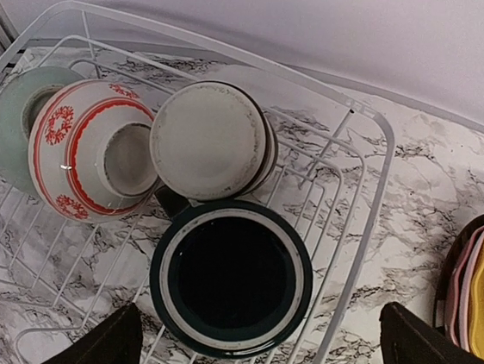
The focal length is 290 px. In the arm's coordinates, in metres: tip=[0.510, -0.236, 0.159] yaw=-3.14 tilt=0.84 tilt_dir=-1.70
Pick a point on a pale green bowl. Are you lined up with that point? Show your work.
Pale green bowl: at (15, 109)
Spot straight below the gripper: (250, 317)
Gap right in the image ≈ -0.174 m
Gap up in the image ≈ 0.121 m
Image right, in the arm's axes = (cos(yaw), sin(yaw)) = (cos(-3.14), sin(-3.14)) = (-1.000, -0.002)
Image up, in the arm's axes = (-sin(yaw), cos(yaw)) = (0.002, -1.000)
Move = gap right × image right + gap up × image up = -0.174 × (-1.000, -0.002) + 0.121 × (0.002, -1.000) = (0.174, -0.121) m
Target = tip + move = (0.510, -0.236) + (0.174, -0.121) = (0.684, -0.357) m
Length of the move = √(0.174² + (-0.121)²) = 0.212 m
Lined up (within 0.02 m)? 0.212 ≥ 0.02, so no
